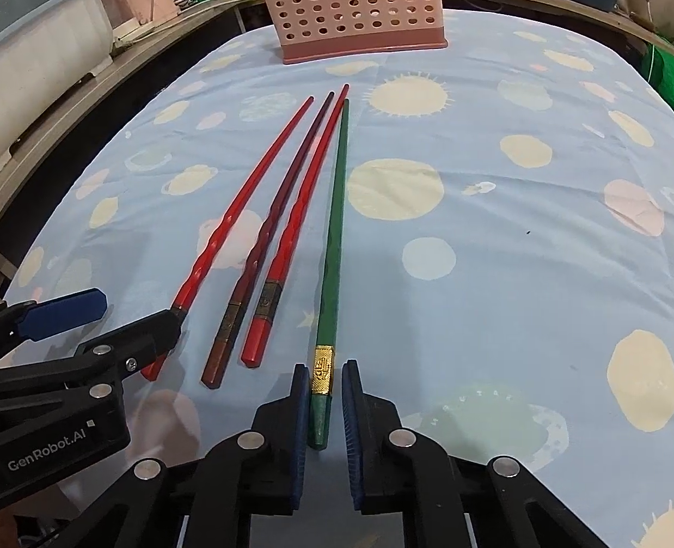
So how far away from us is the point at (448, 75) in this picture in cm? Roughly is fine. 25 centimetres
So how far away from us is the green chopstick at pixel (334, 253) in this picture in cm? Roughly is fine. 16 centimetres
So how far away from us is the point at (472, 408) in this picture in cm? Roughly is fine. 11 centimetres
